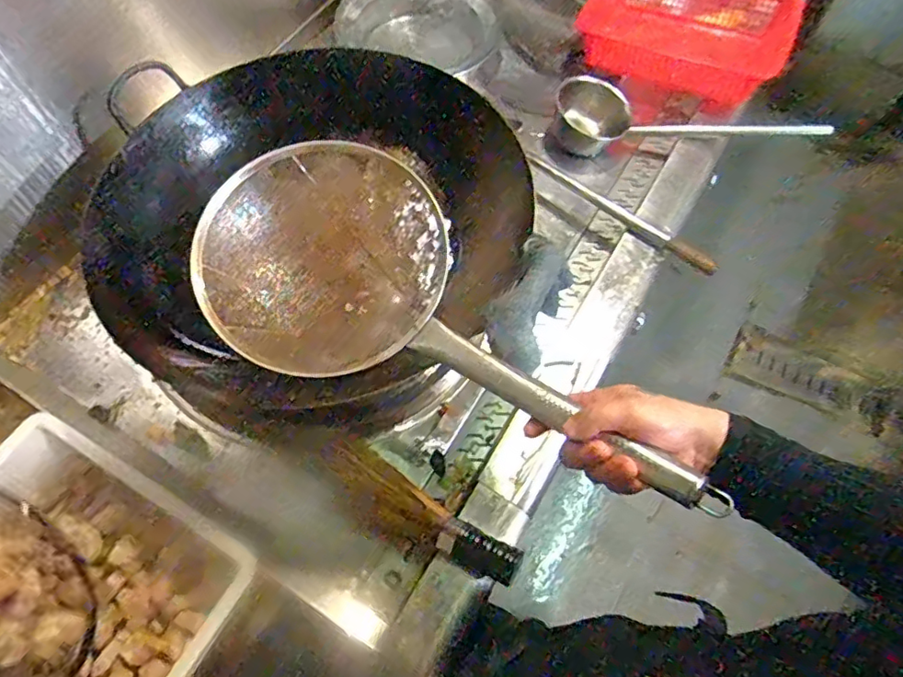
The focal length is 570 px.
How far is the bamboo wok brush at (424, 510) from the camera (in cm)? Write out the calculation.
Edge pixels: (324, 449), (512, 580)
Actual size across the line of sight ~ 26.7 cm
Size in the image = sqrt((512 - 324)**2 + (580 - 449)**2) = 229 px
Depth = focal length * actual size / size in the image = 570 * 26.7 / 229 = 66.5 cm
